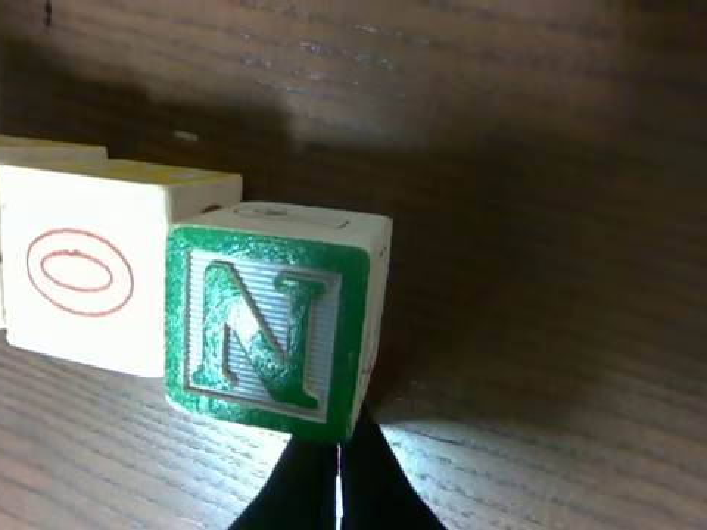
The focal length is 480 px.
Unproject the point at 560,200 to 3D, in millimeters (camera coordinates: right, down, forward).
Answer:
(36, -11, 84)

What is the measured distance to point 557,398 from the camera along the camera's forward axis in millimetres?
92

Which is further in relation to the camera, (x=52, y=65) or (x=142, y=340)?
(x=52, y=65)

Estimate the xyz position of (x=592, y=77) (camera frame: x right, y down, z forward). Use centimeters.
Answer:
(3.9, -3.1, 7.9)

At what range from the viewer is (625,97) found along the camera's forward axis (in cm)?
7.9

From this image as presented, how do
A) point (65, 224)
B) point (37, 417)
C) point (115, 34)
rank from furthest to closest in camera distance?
point (37, 417), point (115, 34), point (65, 224)

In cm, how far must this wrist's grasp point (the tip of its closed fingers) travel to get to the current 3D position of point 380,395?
1.4

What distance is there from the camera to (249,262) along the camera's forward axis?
0.065 meters

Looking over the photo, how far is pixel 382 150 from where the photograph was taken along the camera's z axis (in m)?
0.088

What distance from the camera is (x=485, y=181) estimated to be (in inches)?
3.38

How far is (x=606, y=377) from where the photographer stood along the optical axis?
0.090 metres

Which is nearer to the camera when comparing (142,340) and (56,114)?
(142,340)

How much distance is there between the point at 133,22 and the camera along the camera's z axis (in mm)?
90

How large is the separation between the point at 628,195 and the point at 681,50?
2.3 centimetres

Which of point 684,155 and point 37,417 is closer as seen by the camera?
point 684,155

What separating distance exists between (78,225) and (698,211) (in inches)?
3.88

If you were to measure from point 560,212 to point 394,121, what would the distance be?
0.033m

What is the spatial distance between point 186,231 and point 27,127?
6.4 cm

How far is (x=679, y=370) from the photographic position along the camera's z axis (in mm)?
87

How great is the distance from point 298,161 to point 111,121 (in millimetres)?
41

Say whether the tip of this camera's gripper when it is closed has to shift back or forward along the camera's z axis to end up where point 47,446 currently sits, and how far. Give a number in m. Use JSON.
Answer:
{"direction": "forward", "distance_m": 0.025}

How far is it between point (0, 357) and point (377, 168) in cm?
10.6

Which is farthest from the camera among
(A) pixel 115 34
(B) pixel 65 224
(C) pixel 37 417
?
(C) pixel 37 417

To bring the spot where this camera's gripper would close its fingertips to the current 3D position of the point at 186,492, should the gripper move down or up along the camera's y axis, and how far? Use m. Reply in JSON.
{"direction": "down", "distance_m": 0.021}

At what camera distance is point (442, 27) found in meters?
0.081

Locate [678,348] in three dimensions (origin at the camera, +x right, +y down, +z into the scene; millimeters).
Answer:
(57, 15, 87)

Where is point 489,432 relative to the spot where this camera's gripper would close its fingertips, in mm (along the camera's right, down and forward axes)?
(32, -1, 2)
